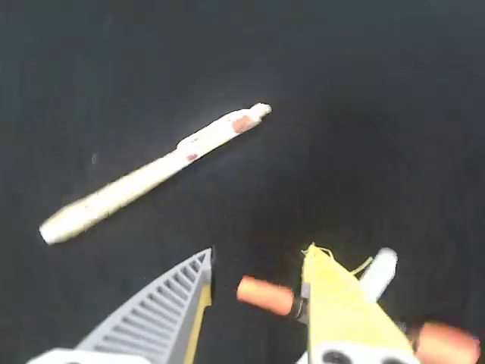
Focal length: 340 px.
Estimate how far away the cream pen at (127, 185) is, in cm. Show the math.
Real size ≈ 14.5 cm
Endpoints: (42, 237), (265, 104)
Size in the image = √((265 − 42)² + (237 − 104)²) = 260 px
Depth = focal length × real size / size in the image = 340 × 14.5 / 260 = 19.0 cm
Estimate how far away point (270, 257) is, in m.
0.196
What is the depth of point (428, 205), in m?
0.215
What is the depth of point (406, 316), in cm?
20.1
